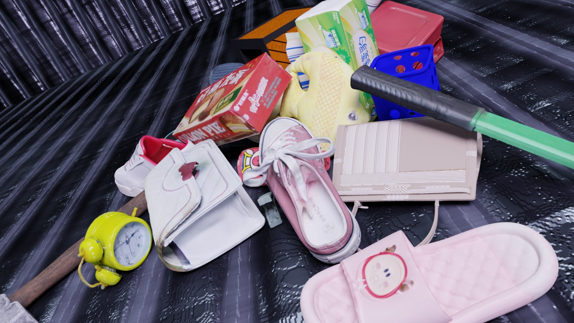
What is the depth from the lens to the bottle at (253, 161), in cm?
61.2
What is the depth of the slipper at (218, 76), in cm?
87.2
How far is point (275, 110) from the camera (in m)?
0.738
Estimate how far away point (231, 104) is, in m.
0.650
